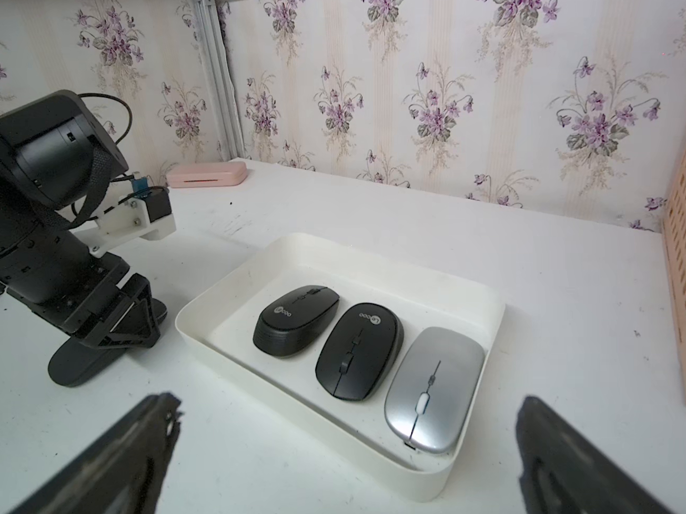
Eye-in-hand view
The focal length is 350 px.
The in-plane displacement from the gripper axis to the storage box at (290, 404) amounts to 3.3 centimetres left and 15.0 centimetres down.
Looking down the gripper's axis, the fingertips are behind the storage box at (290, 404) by 11.4 centimetres.
